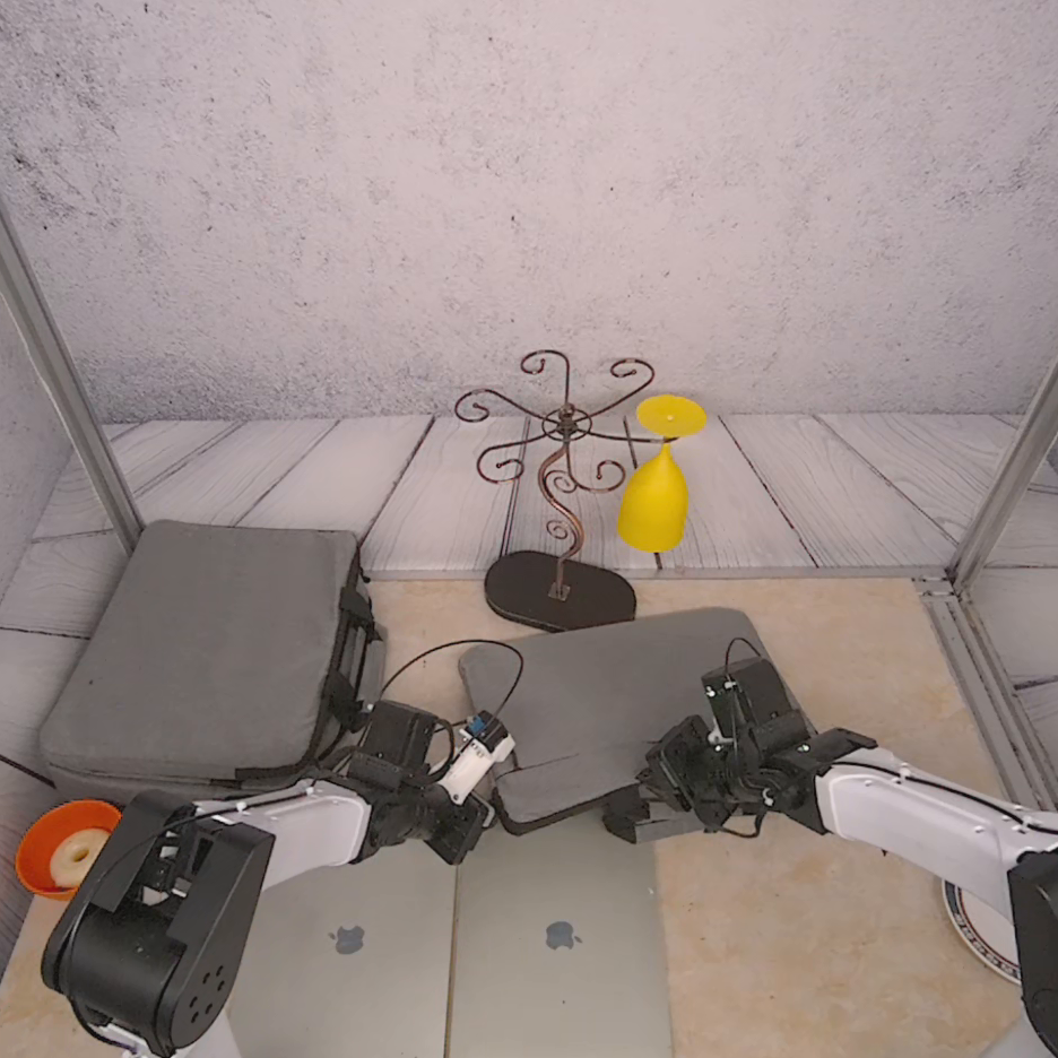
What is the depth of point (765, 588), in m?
1.225
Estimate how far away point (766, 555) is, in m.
1.257
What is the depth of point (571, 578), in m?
1.203
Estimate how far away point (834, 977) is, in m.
0.866
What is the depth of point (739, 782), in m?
0.759
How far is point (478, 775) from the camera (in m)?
0.865
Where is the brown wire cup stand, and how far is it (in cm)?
(561, 588), 118.0 cm
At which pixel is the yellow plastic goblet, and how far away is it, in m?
(652, 492), 0.979 m
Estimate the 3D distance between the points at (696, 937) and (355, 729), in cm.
46.3
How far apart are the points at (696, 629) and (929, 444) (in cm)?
38.5
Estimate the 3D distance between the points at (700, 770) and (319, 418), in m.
0.650
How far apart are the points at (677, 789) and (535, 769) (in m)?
0.182
